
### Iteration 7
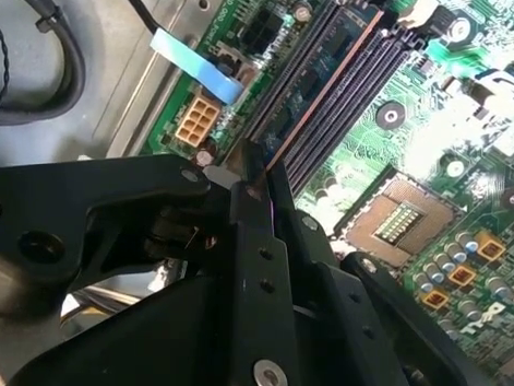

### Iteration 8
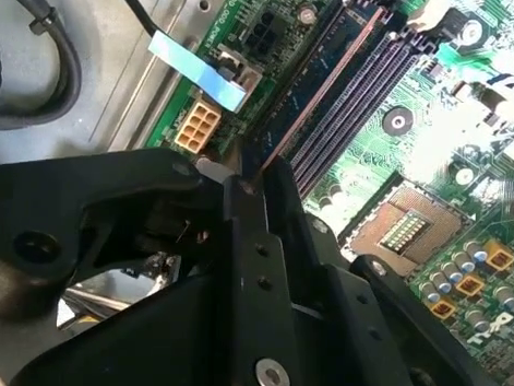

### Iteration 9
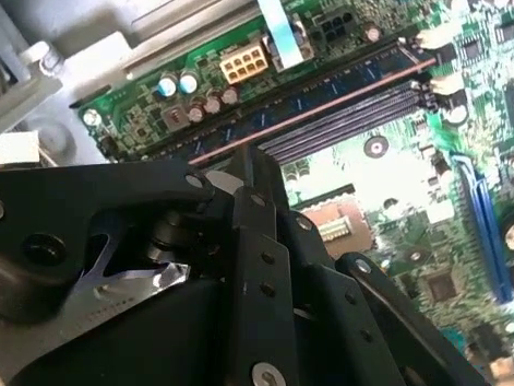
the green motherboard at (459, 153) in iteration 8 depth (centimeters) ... 17.8
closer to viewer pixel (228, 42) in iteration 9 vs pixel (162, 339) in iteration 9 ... pixel (162, 339) in iteration 9
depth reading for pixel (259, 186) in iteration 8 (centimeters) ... 13.2
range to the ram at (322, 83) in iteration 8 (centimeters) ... 12.6
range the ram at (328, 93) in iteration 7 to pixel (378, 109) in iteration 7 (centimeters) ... 2.4
